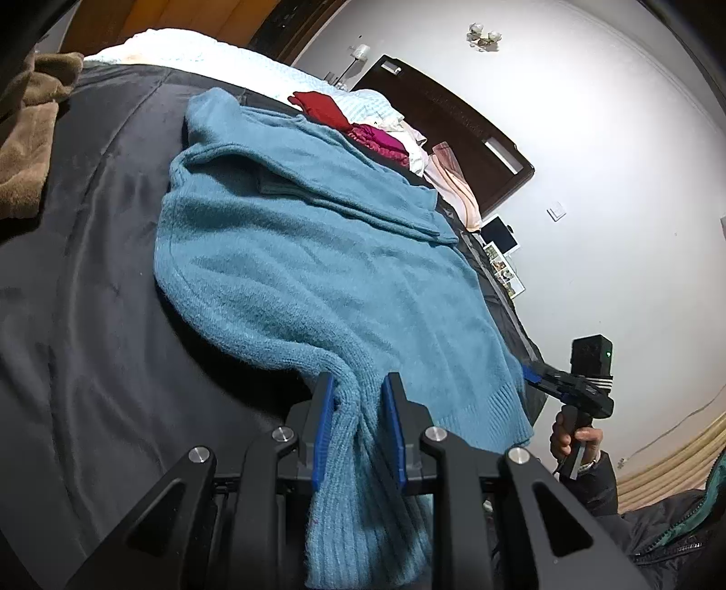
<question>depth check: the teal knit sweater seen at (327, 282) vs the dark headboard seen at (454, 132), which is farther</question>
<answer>the dark headboard</answer>
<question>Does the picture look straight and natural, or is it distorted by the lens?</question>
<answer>It is strongly distorted, with the room curved and tilted as in a wide-angle shot.</answer>
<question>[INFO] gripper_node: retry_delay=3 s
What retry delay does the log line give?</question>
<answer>3 s</answer>
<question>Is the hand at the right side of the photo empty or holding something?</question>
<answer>Holding a black gripper device</answer>
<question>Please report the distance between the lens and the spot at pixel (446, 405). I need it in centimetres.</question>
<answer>roughly 23.6 centimeters</answer>
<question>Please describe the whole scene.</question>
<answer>A blue knit garment is spread over a bed with a dark cover, and one edge of it is near the jaws of a black gripper in the foreground. A person's hand holds another gripper device on the right. Folded cloths lie near a dark headboard at the far end, against a pale wall.</answer>
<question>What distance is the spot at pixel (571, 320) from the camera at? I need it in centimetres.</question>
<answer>roughly 119.9 centimeters</answer>
